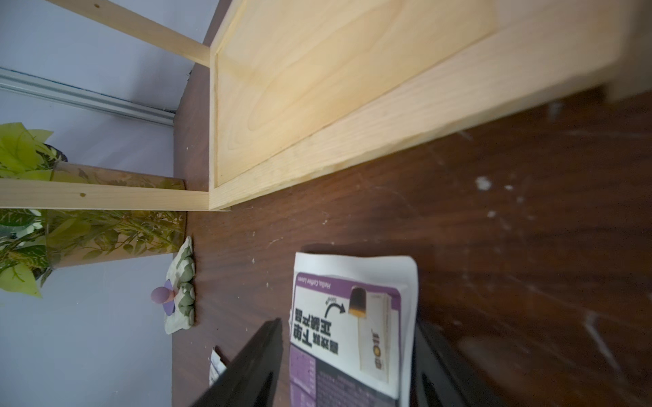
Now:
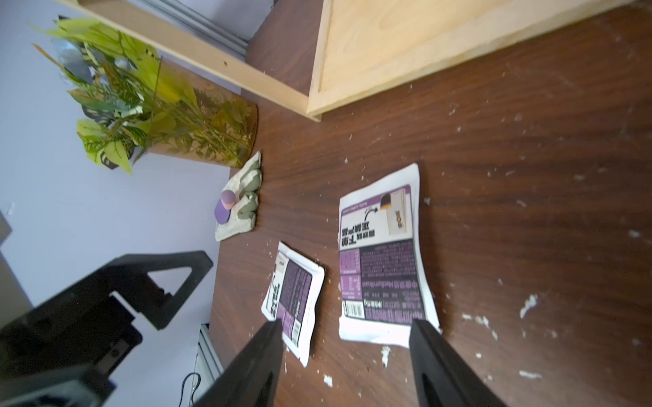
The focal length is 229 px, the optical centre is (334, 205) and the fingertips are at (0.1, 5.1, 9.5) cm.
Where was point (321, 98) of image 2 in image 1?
[217, 196]
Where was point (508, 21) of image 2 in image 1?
[332, 149]
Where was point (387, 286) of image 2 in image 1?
out of view
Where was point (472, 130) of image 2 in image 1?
[343, 246]
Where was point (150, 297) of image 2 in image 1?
out of view
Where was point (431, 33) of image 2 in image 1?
[283, 144]
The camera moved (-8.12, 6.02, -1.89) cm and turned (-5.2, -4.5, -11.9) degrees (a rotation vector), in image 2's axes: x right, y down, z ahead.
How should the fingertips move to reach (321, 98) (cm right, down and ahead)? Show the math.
In image 1: (217, 196)
Lens distortion: small
Without the rotation = (217, 196) rotated by (5.2, 4.5, 11.9) degrees = (244, 154)
Parallax in x = 244 - 321 = -77 px
Pixels from centre = 244 - 334 = -90 px
Depth = (focal length * move right - pixels from centre * move ahead) / parallax = (229 * (-8.12) - (-90) * (-1.89)) / (-77) = (-1859.48 - 170.1) / (-77) = -2029.58 / (-77) = 26.4 cm
Right of the camera ≈ -1.4 cm
Down from the camera ≈ -11.5 cm
From the fingertips = (right, down, depth) - fingertips = (-1.4, -11.5, 26.4) - (0.1, 5.1, 9.5) = (-1.5, -16.6, 16.9) cm
Between the fingers? no
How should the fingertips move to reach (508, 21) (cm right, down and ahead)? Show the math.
In image 1: (332, 149)
Lens distortion: small
Without the rotation = (332, 149) rotated by (5.2, 4.5, 11.9) degrees = (364, 129)
Parallax in x = 364 - 508 = -144 px
Pixels from centre = 364 - 334 = 30 px
Depth = (focal length * move right - pixels from centre * move ahead) / parallax = (229 * (-8.12) - 30 * (-1.89)) / (-144) = (-1859.48 - (-56.7)) / (-144) = -1802.78 / (-144) = 12.5 cm
Right of the camera ≈ 9.6 cm
Down from the camera ≈ -9.4 cm
From the fingertips = (right, down, depth) - fingertips = (9.6, -9.4, 12.5) - (0.1, 5.1, 9.5) = (9.5, -14.5, 3.0) cm
Between the fingers? no
